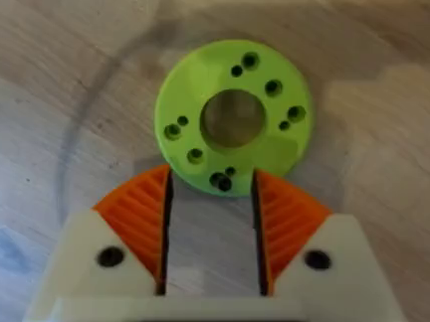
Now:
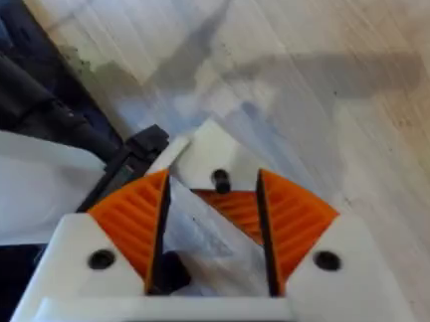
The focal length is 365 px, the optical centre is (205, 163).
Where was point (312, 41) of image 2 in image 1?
out of view
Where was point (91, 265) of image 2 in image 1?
on the gripper
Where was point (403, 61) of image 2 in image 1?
[48, 40]
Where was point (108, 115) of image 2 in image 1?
out of view
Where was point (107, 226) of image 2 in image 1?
on the gripper
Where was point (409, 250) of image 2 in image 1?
[212, 282]
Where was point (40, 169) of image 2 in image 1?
out of view
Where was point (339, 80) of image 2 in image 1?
out of view
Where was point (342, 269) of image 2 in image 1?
on the gripper
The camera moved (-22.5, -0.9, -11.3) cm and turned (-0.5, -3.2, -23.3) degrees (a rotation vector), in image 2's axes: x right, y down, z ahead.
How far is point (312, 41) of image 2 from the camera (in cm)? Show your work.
In image 1: out of view, so can't triangulate
Estimated depth ≈ 34.2 cm
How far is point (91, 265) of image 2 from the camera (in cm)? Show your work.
In image 1: it moves with the camera, so can't triangulate
Estimated depth ≈ 11.8 cm
